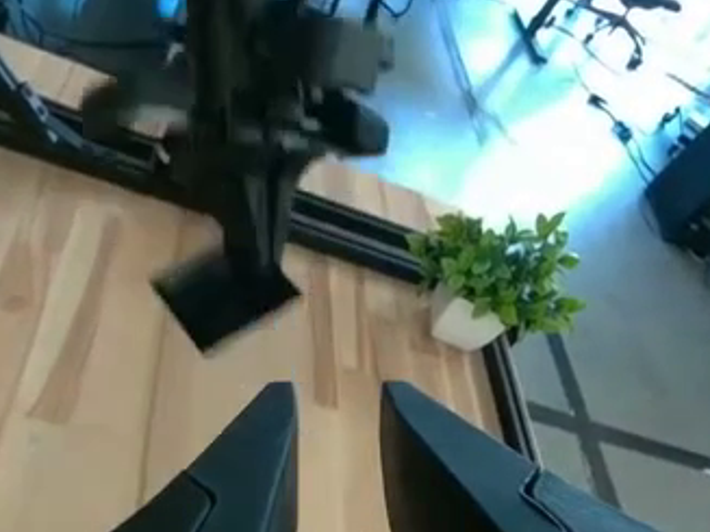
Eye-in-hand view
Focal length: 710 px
(1) How far from point (559, 237) is point (459, 333) (centimetres)? Reply in plain English.
Solution: Around 13.9 centimeters, point to point.
(2) How far does the camera sit from point (474, 7) (centimetres)? Reply in plain English.
Solution: Depth: 470.0 centimeters.
(3) closest to cam between point (289, 337) and point (626, 174)? Reply in plain English.
Solution: Point (289, 337), I think.
(4) What's the additional depth of point (459, 333) compared with point (105, 435) (centimetres)? Reply in plain English.
Solution: Point (459, 333) is farther by 25.0 centimeters.
(5) what depth is point (559, 237) at
Give it in centimetres. Reply in plain English.
Solution: Roughly 69.9 centimeters.
